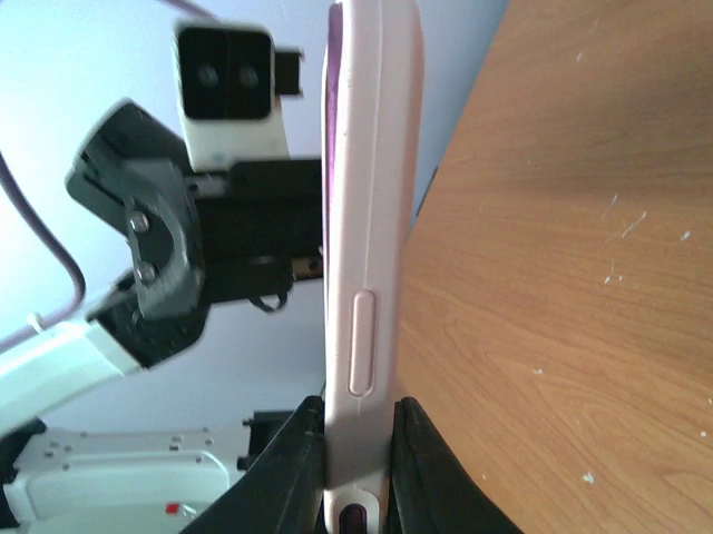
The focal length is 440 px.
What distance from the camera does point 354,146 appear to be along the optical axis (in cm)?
6.5

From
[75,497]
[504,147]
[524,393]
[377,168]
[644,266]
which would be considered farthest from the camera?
[504,147]

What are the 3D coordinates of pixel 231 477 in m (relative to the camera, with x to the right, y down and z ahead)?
(-0.108, 0.184, 0.373)

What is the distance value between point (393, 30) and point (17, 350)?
0.370 metres

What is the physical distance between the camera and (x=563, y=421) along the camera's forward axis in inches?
11.33

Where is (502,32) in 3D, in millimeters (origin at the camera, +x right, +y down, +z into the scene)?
(202, -319, 593)

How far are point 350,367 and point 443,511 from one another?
2.8cm

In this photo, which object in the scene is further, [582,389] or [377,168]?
[582,389]

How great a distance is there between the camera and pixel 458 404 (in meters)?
0.398

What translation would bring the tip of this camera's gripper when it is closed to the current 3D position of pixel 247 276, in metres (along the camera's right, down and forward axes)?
(-0.054, -0.027, 0.117)

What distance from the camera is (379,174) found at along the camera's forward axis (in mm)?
67

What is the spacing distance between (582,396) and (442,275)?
0.244 m

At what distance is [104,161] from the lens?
24.5 cm

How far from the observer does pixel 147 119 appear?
0.257 meters

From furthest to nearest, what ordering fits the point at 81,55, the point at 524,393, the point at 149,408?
1. the point at 149,408
2. the point at 81,55
3. the point at 524,393

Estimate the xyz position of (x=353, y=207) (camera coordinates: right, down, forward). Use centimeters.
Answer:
(0.0, -0.9, 6.7)

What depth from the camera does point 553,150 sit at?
1.313 feet

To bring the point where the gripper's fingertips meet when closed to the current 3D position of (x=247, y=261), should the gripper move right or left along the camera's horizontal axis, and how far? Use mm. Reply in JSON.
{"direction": "left", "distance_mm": 54}

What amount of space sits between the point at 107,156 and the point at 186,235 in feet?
0.486

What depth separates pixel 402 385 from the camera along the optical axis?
503 mm

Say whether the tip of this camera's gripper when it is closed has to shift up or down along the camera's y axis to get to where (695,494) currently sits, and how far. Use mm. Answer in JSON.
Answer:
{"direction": "down", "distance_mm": 77}

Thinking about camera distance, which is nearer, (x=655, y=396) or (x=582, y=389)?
(x=655, y=396)

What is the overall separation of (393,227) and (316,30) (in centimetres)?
65.8

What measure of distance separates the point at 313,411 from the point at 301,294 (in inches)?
25.18

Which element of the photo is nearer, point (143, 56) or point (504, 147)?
point (504, 147)

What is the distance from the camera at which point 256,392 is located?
738mm

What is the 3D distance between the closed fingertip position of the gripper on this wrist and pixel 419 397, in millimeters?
387
